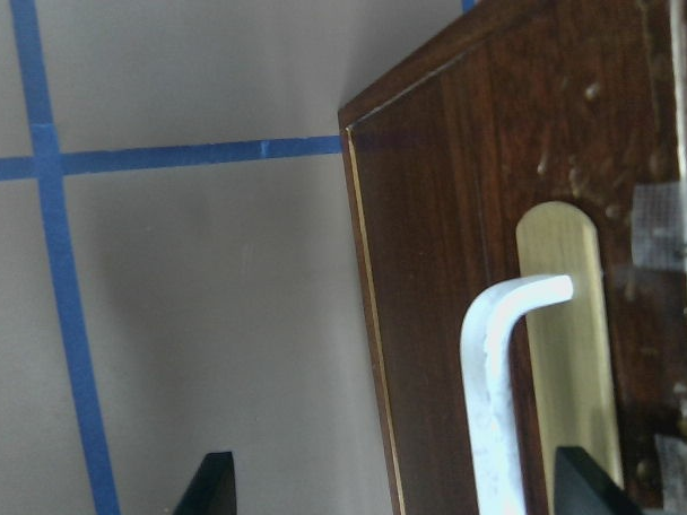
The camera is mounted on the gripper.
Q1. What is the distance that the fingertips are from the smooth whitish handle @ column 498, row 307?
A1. About 6.0 cm.

